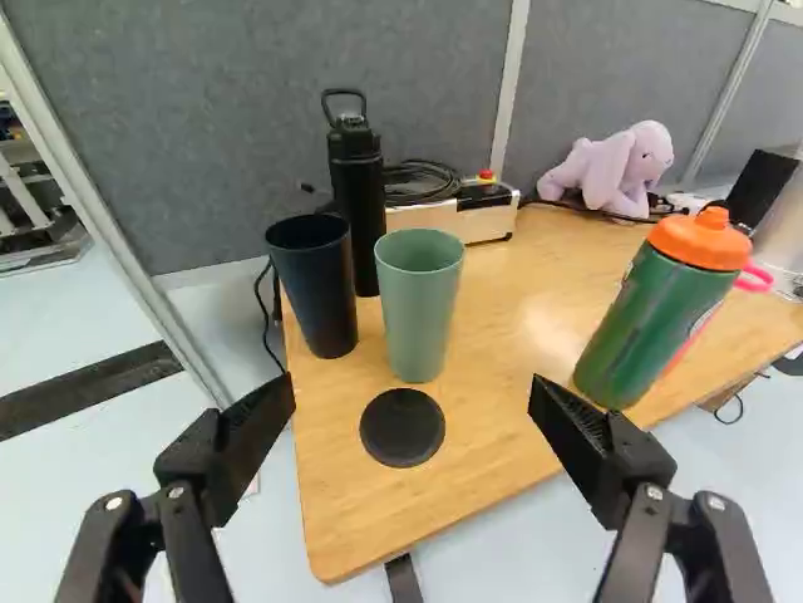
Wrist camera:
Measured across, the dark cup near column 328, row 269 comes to 0.072 m.
